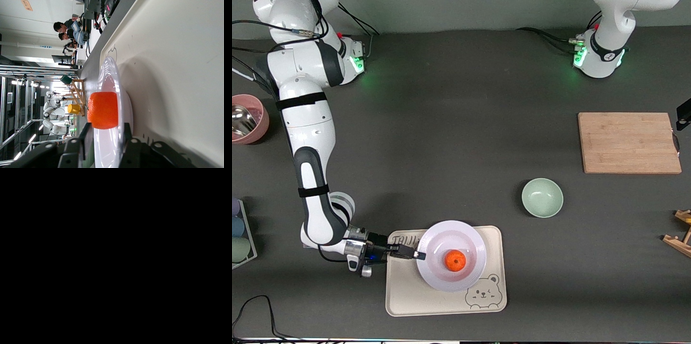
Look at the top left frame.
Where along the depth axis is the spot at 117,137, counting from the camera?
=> 0.246 meters
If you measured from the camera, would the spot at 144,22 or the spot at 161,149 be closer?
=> The spot at 161,149
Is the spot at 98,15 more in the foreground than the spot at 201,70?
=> No
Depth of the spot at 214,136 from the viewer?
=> 0.089 meters
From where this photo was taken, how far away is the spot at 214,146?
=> 0.088 meters
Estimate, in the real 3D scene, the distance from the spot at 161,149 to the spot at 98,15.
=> 0.542 meters
